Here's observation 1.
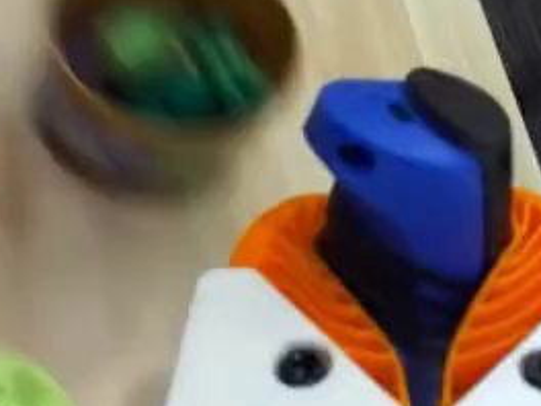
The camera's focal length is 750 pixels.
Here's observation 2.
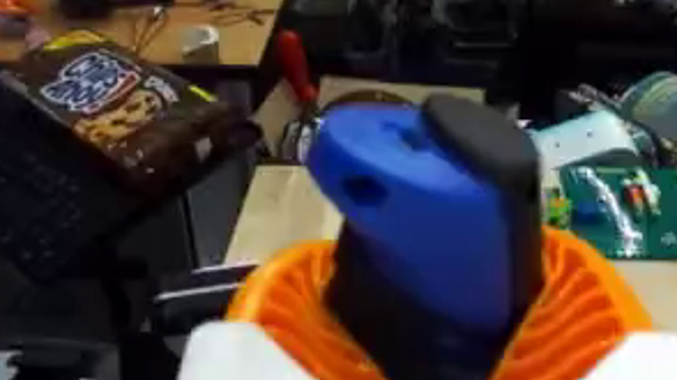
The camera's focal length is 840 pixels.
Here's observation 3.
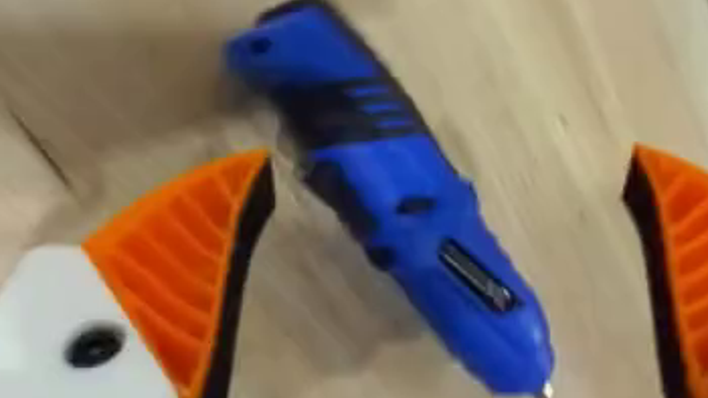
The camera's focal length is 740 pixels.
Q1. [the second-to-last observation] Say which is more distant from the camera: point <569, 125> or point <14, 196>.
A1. point <569, 125>

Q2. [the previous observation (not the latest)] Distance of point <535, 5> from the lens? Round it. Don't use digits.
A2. two hundred forty-one centimetres

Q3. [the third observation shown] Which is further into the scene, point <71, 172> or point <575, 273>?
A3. point <575, 273>

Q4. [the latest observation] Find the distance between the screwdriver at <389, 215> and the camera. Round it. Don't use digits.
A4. twenty-eight centimetres

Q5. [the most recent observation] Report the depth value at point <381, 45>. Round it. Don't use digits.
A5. thirty-one centimetres

